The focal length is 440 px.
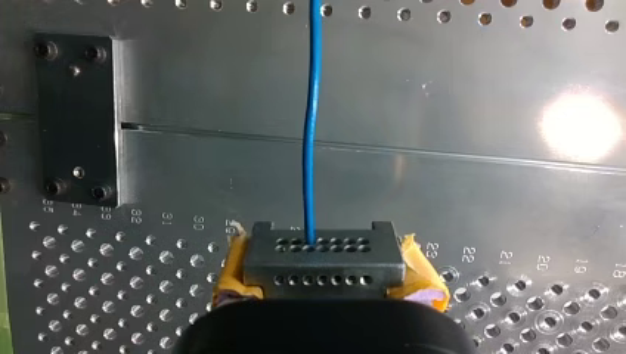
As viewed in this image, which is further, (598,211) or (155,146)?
(155,146)

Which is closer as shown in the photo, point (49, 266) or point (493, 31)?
point (493, 31)

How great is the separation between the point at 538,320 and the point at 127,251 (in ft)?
0.821

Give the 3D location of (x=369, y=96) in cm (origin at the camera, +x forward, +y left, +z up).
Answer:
(24.0, -3.0, 5.0)

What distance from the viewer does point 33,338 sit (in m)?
0.309

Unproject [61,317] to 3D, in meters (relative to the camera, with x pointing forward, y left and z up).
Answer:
(0.301, 0.171, -0.087)

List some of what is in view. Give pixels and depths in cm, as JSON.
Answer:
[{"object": "grey perforated block", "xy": [325, 251], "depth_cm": 12.0}]

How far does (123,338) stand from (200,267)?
7.8 centimetres

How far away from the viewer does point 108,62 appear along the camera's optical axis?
0.829ft

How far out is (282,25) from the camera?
239 millimetres

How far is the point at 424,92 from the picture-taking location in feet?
0.774

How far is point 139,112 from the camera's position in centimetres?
26.1

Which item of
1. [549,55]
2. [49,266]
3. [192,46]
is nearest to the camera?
[549,55]

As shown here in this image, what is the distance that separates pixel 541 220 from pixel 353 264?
0.171m

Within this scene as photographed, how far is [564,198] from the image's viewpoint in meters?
0.238

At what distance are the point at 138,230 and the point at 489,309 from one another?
217 mm

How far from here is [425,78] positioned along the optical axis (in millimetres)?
234

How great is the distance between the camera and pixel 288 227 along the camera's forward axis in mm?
264
